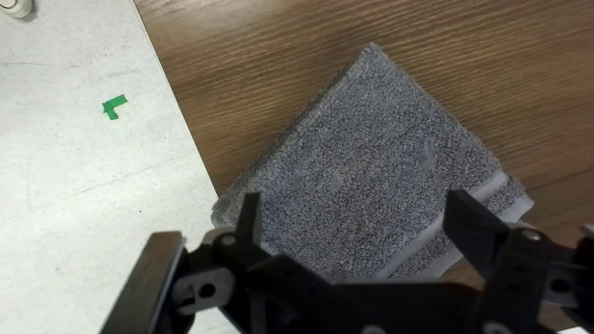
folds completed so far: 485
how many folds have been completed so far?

485 folds have been completed so far.

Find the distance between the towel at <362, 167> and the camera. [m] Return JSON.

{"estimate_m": 0.24}

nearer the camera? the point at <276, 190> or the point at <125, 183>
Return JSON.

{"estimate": "point at <276, 190>"}

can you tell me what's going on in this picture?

a robot gripper is over a grey towel on a dark wood-look surface, next to a white surface with a bit of green tape on it.

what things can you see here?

grey towel, green tape, black gripper, wooden surface, white surface

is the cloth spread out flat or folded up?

folded up

